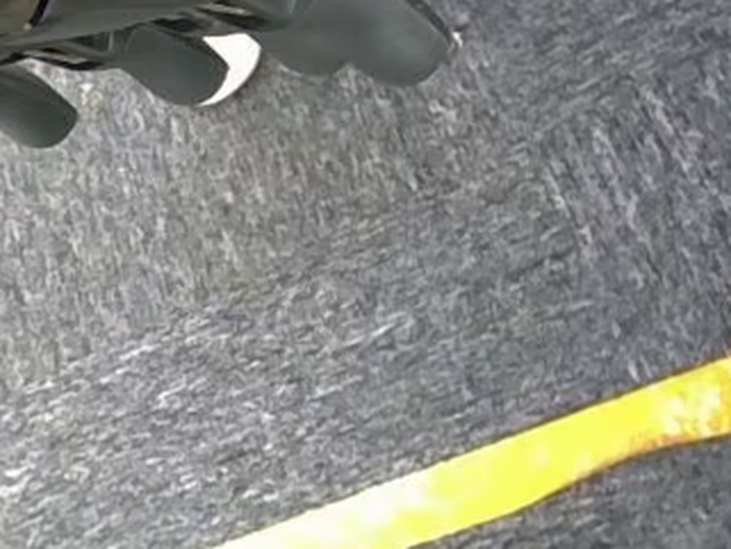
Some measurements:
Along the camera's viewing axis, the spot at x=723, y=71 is 0.65 m out.
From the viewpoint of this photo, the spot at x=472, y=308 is 0.67 m away.
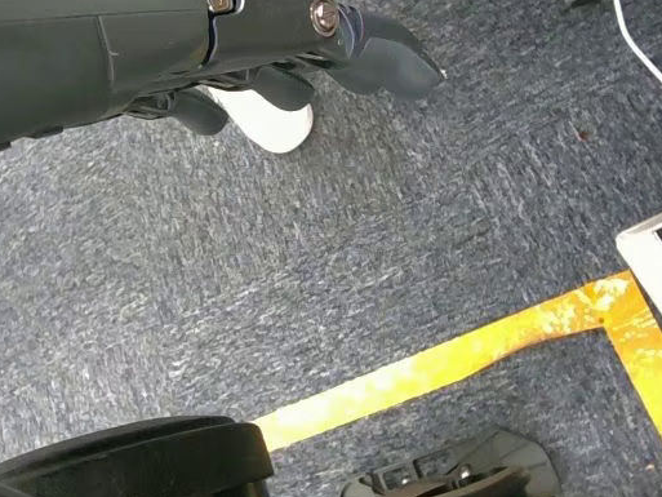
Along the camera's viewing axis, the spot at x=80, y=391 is 0.86 m out.
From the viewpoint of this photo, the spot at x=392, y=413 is 0.65 m away.
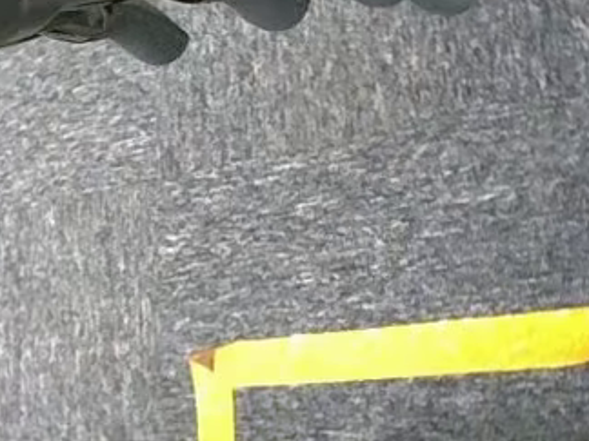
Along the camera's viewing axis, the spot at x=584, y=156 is 0.63 m out.
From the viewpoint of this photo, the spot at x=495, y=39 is 0.68 m away.
